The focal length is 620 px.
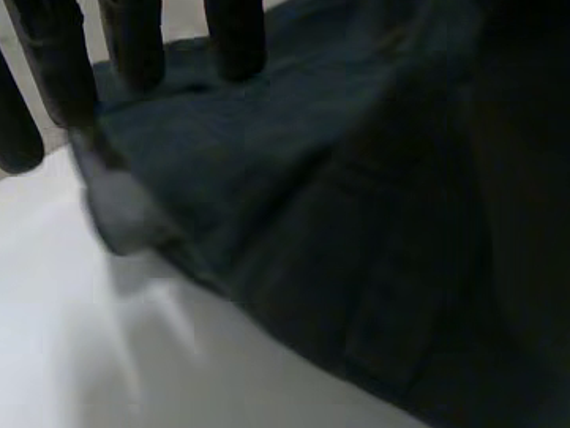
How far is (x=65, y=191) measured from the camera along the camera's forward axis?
18.74 inches

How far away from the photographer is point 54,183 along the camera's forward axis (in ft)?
1.620

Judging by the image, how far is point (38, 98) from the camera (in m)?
0.543

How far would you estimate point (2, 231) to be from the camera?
452mm
